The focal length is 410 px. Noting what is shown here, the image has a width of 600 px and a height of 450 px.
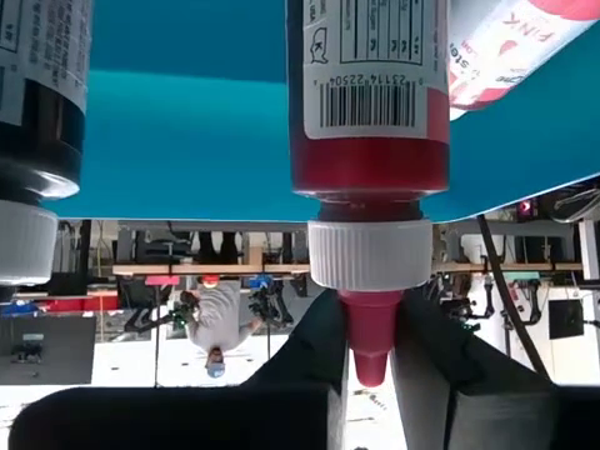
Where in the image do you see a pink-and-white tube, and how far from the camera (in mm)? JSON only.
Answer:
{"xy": [519, 38], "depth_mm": 100}

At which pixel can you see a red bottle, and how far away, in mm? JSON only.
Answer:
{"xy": [369, 86], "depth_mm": 77}

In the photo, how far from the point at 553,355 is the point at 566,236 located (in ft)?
4.741

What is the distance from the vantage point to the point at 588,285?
3384 millimetres

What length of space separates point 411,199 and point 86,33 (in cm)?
7.7

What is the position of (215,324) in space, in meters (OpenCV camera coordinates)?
(-0.644, 0.767, 3.180)

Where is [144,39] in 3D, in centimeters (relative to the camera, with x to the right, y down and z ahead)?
(-6.2, -7.5, 16.8)

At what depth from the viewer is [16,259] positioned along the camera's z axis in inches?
2.93

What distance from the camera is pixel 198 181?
19.9 centimetres

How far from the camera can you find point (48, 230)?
8.2 cm

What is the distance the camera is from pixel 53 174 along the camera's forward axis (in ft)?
0.260

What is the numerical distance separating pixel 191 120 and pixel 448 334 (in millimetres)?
165

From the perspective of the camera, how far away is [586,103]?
11.6 centimetres

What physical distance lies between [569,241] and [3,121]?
396.4 cm

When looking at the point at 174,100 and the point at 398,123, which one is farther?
the point at 174,100

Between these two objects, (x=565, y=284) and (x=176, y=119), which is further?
(x=565, y=284)

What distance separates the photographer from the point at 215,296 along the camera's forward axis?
317.2 centimetres

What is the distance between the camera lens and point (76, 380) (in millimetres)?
2583
